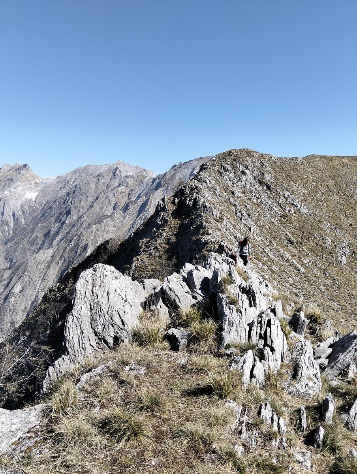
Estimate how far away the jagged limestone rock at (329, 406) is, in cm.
330.0
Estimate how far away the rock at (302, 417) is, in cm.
330.0
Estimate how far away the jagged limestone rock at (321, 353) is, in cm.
530.0
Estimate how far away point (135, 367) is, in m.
4.146
